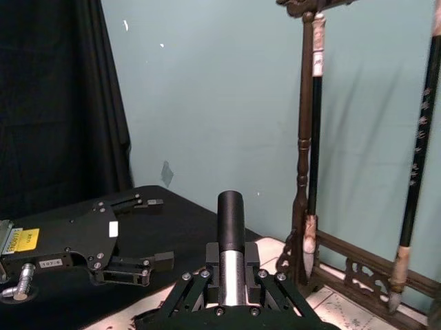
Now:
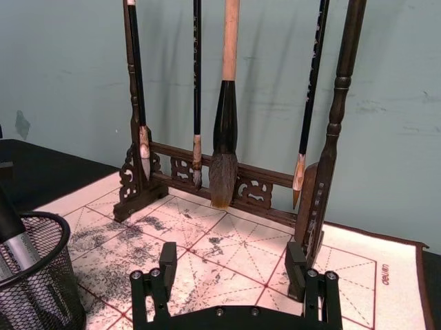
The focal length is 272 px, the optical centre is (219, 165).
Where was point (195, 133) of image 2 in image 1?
[401, 244]
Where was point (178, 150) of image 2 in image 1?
[361, 253]
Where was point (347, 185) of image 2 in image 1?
out of view
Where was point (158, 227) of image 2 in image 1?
out of view
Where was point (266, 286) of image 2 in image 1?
out of view
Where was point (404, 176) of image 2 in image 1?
out of view
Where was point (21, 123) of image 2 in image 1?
[166, 172]
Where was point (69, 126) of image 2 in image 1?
[209, 181]
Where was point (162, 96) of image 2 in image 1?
[321, 164]
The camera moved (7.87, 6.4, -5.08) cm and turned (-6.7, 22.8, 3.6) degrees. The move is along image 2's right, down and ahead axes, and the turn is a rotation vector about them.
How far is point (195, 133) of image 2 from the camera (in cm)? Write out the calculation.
Match in image 1: (401, 244)
Lens distortion: small
Without the rotation = (401, 244) rotated by (6.7, -22.8, -3.6) degrees = (272, 194)
Disparity in x = 272 - 195 = 77 px
Pixels from centre = 272 - 219 = 53 px
Depth = (focal length · move right - pixels from centre · move ahead) / disparity = (272 · 7.87 - 53 · (-5.08)) / 77 = (2140.64 - (-269.24)) / 77 = 2409.88 / 77 = 31.3 cm
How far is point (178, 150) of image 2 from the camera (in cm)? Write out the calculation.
Match in image 1: (361, 253)
Lens distortion: small
Without the rotation = (361, 253) rotated by (6.7, -22.8, -3.6) degrees = (243, 206)
Disparity in x = 243 - 178 = 65 px
Pixels from centre = 243 - 219 = 24 px
Depth = (focal length · move right - pixels from centre · move ahead) / disparity = (272 · 7.87 - 24 · (-5.08)) / 65 = (2140.64 - (-121.92)) / 65 = 2262.56 / 65 = 34.8 cm
